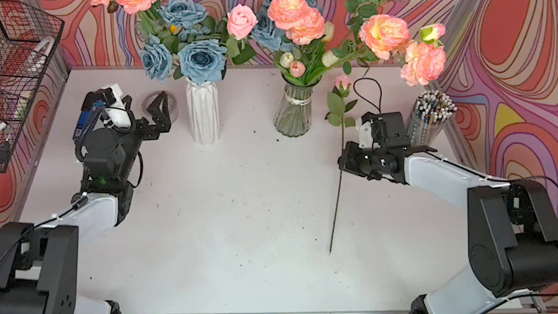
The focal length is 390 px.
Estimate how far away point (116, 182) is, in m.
0.699
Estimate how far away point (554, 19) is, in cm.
79.9
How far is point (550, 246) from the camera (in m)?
0.472
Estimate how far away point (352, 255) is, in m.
0.862
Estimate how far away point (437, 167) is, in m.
0.613
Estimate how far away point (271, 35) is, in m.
0.788
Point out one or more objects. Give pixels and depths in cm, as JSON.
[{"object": "clear glass vase", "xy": [293, 116], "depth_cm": 102.0}]
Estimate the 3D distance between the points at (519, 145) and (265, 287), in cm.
67.3
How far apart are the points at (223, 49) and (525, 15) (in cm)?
70.0
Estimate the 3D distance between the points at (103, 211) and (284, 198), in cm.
47.0
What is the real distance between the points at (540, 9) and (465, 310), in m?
0.660
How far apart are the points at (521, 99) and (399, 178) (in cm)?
44.4
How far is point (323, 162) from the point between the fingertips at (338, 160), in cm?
5.9
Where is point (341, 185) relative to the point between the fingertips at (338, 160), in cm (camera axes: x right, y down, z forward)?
-0.3, 5.3, -3.5
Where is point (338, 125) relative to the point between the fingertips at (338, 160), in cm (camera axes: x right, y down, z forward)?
1.0, -8.6, 4.2
